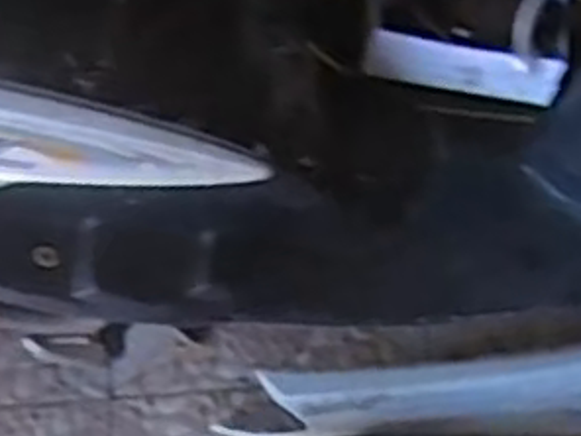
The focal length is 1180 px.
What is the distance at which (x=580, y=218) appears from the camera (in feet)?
4.322

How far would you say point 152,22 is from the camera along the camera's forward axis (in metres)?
1.100

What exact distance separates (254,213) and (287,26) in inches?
7.32

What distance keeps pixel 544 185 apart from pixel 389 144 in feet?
0.604

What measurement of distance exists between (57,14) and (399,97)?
378 millimetres

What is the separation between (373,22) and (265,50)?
21.4 centimetres

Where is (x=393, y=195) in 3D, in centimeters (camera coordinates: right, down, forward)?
(11.4, -2.5, 130.0)

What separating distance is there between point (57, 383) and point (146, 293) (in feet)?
1.483

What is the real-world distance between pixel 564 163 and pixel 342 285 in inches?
11.64

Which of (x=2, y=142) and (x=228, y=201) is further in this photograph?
(x=228, y=201)

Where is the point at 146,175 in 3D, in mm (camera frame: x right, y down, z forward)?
(-122, -35, 1033)

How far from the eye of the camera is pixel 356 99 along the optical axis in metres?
1.296

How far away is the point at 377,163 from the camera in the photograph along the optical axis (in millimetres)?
1301

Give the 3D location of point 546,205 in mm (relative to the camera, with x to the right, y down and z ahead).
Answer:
(290, -15, 1320)

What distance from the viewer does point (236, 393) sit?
152.0cm

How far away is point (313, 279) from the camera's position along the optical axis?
120.8cm

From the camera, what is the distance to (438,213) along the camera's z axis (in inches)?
51.45

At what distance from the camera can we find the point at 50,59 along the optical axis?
117.7 cm

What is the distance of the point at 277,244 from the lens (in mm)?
1201
